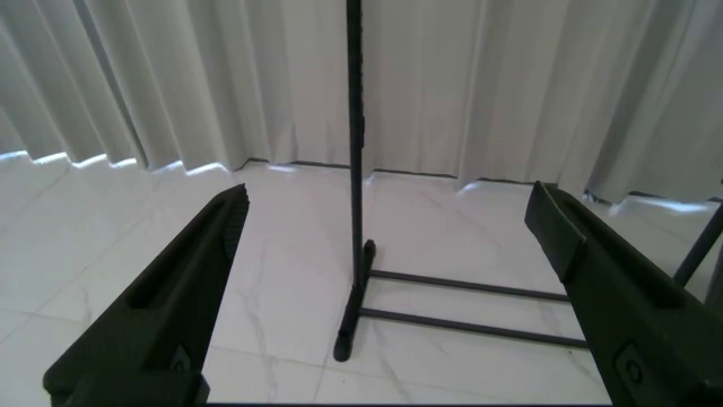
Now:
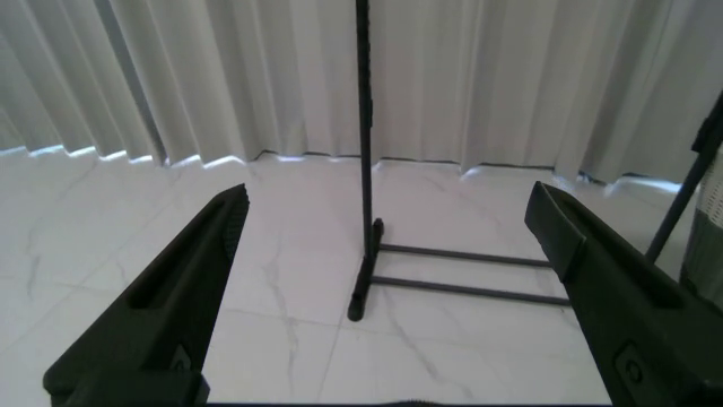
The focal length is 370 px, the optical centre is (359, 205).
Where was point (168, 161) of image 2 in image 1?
[151, 166]
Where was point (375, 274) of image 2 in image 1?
[365, 305]
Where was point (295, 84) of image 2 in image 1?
[283, 90]
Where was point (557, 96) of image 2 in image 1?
[565, 110]
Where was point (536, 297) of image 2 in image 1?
[540, 336]
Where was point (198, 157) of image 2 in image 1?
[180, 164]
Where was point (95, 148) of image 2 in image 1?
[67, 154]
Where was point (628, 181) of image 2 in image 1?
[635, 200]
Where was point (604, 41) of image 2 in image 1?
[619, 53]
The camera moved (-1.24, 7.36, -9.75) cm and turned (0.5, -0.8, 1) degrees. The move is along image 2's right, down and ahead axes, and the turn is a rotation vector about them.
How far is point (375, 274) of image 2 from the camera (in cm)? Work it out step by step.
Match in image 1: (365, 305)
Lens distortion: small
With the camera's turn undone = (365, 305) rotated by (-0.5, 0.8, -1) degrees = (372, 308)
Disparity in y = 308 − 274 = 34 px
Pixels from centre = 308 − 205 = 103 px
Depth = (focal length × move down − pixels from centre × move ahead) / disparity = (370 × 7.36 − 103 × (-9.75)) / 34 = (2723.2 − (-1004.25)) / 34 = 3727.45 / 34 = 109.6 cm
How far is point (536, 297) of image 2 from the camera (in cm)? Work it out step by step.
Match in image 1: (540, 336)
Lens distortion: small
With the camera's turn undone = (540, 336) rotated by (-0.5, 0.8, -1) degrees = (549, 337)
Disparity in y = 337 − 297 = 40 px
Pixels from centre = 337 − 205 = 132 px
Depth = (focal length × move down − pixels from centre × move ahead) / disparity = (370 × 7.36 − 132 × (-9.75)) / 40 = (2723.2 − (-1287)) / 40 = 4010.2 / 40 = 100.3 cm
